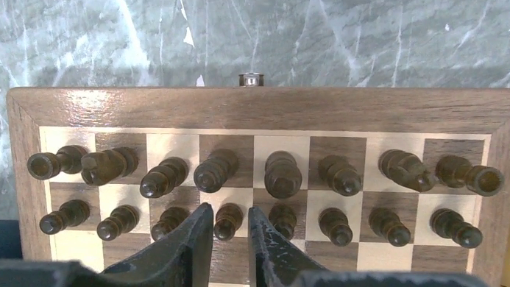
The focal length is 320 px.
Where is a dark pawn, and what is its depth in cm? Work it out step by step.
Position in the image: (449, 226)
Edges: (432, 215), (480, 242)
Size in pixels = √((480 − 432)² + (242 − 215)²) = 55 px
Real size ≈ 2.7 cm
Distance from the camera = focal length × real size ÷ size in pixels = 320 × 2.7 ÷ 55 = 15.7 cm
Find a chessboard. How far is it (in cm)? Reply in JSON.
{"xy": [314, 123], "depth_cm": 17.2}
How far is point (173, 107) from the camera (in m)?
0.18
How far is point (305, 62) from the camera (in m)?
0.19
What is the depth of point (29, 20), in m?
0.20
